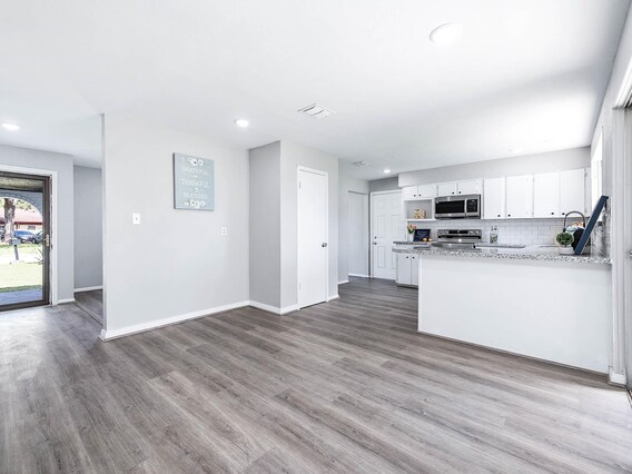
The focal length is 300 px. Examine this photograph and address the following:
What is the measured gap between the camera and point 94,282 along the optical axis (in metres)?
5.93

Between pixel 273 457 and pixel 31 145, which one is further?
pixel 31 145

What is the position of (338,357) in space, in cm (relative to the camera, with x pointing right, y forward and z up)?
(21, 285, -114)

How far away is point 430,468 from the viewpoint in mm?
1528

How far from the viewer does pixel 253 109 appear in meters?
3.16

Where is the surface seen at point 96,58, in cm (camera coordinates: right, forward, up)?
(-165, 218, 134)

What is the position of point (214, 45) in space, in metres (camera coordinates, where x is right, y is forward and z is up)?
(-0.72, 2.07, 1.34)

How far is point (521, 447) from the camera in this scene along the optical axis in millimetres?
1695

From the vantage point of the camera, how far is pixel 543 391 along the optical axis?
230 centimetres

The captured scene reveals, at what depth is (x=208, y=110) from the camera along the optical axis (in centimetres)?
317

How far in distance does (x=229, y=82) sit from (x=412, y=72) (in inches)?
60.8

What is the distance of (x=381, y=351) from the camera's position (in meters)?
3.01

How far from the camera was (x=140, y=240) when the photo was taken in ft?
11.4

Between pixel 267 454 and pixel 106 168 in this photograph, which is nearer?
pixel 267 454

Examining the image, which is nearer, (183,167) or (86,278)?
(183,167)

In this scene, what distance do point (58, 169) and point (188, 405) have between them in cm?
490

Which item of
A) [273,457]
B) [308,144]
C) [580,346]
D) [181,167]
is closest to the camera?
[273,457]

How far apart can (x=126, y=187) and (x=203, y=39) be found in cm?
210

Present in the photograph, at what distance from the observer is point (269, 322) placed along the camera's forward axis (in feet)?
12.9

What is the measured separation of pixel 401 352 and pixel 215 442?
1.92 meters

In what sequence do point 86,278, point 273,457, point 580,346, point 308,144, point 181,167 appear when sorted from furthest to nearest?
point 86,278
point 308,144
point 181,167
point 580,346
point 273,457

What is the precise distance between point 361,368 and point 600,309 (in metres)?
2.01

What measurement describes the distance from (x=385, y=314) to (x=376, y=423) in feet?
8.34
